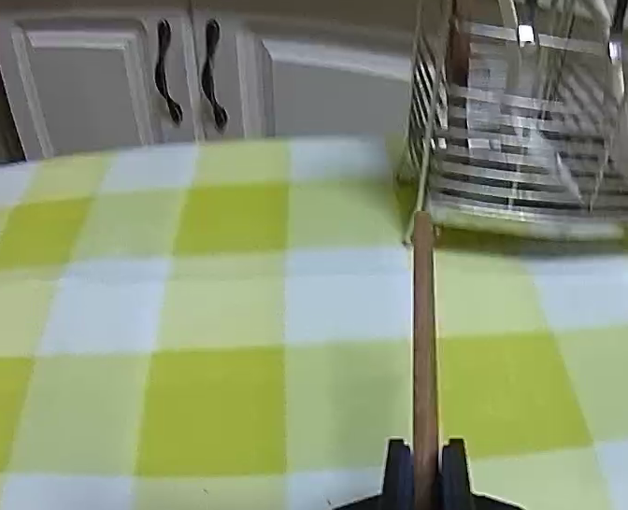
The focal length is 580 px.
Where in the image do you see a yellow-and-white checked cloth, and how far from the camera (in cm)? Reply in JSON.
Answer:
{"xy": [129, 393], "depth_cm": 21.7}

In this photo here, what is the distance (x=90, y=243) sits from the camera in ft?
0.94

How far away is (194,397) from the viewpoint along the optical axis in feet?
0.70

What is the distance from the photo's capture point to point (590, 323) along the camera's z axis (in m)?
0.23

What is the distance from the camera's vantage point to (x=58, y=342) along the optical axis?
0.24 metres

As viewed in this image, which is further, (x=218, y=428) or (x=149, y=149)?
(x=149, y=149)

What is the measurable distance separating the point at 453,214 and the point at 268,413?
11.7 cm

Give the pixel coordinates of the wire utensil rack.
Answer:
(570, 115)

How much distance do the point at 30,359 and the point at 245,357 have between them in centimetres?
10.0

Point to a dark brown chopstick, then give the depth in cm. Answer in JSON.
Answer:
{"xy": [424, 347], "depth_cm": 14.5}

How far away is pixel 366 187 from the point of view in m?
0.31

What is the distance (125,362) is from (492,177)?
17.5 centimetres

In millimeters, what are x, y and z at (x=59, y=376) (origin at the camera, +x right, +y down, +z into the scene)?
(-110, 48, 224)

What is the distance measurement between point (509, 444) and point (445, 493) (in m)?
0.11

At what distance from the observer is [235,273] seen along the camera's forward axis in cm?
26.5

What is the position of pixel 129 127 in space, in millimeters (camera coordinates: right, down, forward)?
(-245, -168, 718)

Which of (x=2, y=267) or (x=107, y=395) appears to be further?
(x=2, y=267)

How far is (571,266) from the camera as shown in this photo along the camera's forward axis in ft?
0.86

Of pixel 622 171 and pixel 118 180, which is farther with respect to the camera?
pixel 118 180

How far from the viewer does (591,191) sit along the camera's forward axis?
0.797ft
